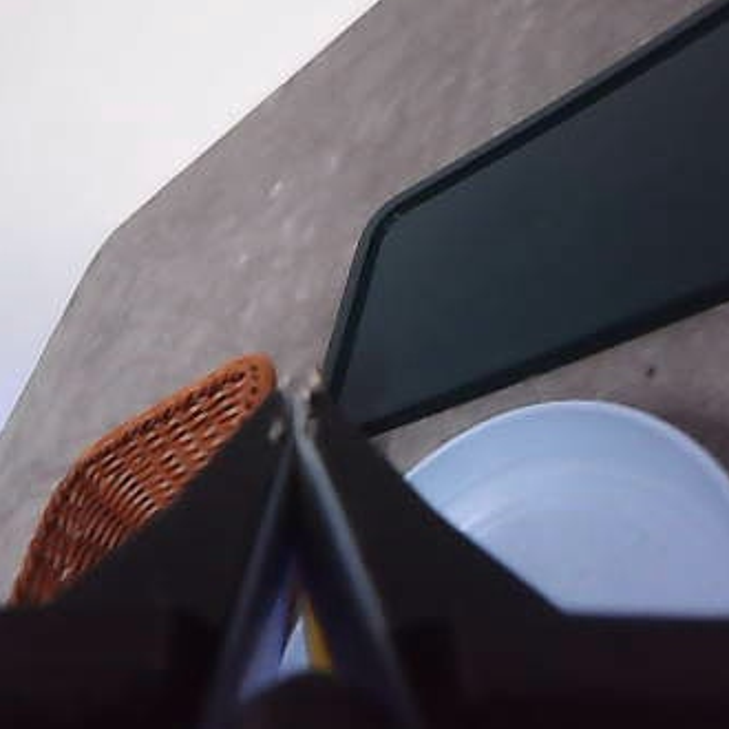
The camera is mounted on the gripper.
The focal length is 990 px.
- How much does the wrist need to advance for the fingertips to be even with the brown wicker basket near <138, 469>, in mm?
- around 349 mm
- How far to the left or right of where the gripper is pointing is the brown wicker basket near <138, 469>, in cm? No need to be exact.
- left 9 cm
